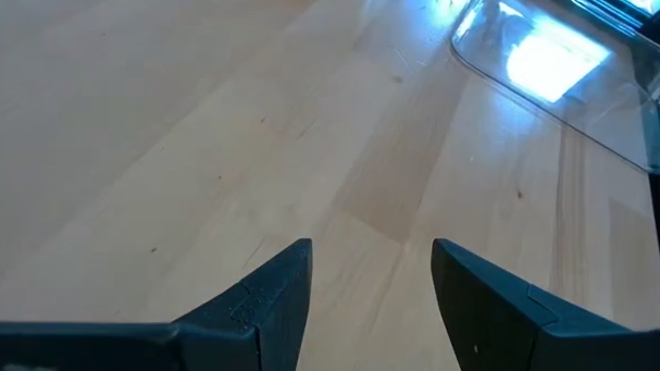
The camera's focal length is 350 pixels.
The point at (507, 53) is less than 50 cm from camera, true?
Yes

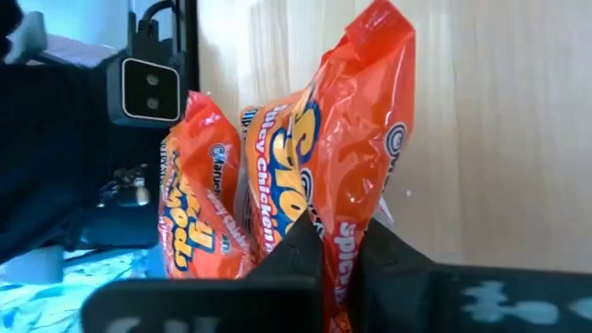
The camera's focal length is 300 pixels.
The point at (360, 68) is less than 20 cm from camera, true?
Yes

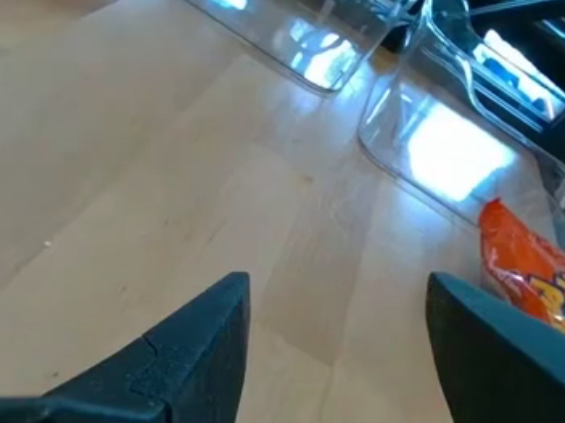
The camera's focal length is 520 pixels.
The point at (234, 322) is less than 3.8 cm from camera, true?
No

